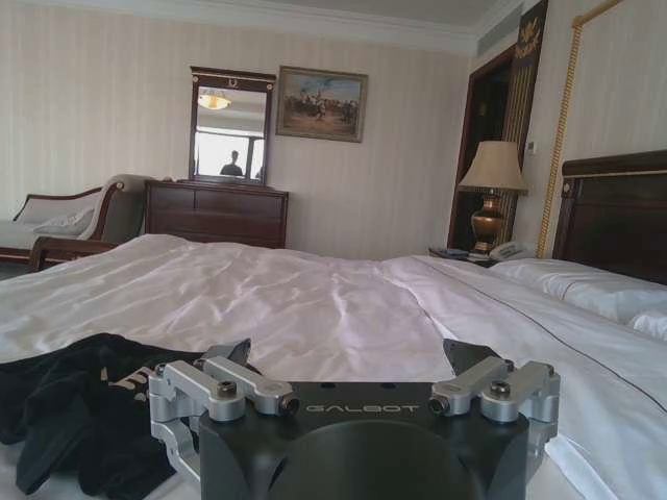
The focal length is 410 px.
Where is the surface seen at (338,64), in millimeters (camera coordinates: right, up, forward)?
(89, 1723, 3672)

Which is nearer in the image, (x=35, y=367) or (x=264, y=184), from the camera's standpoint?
(x=35, y=367)

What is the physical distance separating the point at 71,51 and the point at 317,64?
7.001ft

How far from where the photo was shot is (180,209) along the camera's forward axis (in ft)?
10.822

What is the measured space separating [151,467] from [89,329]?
46.2cm

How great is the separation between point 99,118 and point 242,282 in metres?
3.235

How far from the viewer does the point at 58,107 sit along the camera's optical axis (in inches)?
139.95

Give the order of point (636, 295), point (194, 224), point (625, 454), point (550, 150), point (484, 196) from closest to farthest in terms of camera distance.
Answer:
point (625, 454)
point (636, 295)
point (550, 150)
point (484, 196)
point (194, 224)

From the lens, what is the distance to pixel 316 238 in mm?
3896

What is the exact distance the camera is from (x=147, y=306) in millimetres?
917

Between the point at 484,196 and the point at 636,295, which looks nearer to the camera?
the point at 636,295

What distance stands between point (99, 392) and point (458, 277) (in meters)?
1.113

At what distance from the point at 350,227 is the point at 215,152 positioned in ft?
4.670

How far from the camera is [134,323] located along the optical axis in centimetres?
82.3

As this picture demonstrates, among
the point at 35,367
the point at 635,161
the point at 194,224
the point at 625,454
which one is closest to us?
the point at 625,454

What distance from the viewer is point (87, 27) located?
136.83 inches

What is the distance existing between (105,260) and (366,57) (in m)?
3.184

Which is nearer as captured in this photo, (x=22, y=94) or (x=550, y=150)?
(x=550, y=150)

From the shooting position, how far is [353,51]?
144.28 inches

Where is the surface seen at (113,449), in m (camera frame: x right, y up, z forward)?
(-0.221, -0.201, 0.415)

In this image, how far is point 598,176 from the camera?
75.63 inches

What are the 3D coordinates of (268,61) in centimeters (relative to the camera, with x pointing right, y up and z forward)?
(-53.7, 172.2, 362.7)

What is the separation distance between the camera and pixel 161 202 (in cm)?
327.9
